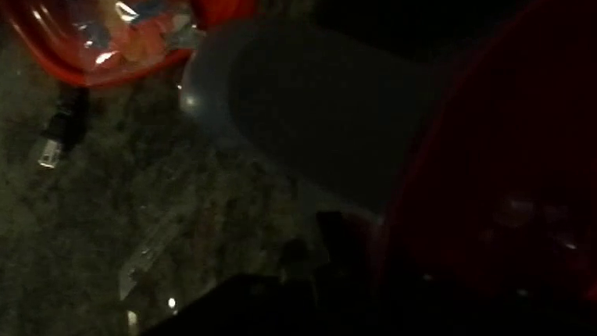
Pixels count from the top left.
Query: Tell me how far into the scene the surface at x=144, y=198 sits, measured from the camera. [cm] Return JSON.
Result: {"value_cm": 42.1}
Query: Tell me the distance from the viewpoint to the surface at x=264, y=224. [cm] Return JSON.
Result: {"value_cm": 46.0}
Query: So how much further back is the surface at x=226, y=252 than the surface at x=18, y=19, then, in cm? Return JSON.
Result: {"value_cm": 10.6}
Query: Guess how far the surface at x=69, y=66 is from the lens. [cm] Return JSON.
Result: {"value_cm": 36.6}
Query: depth of the surface at x=234, y=162
[cm] Return JSON.
Result: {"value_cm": 43.8}
Query: What's the straight distance from the surface at x=264, y=224 over to the surface at x=18, y=19, in cm? Return JSON.
Result: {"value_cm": 23.1}
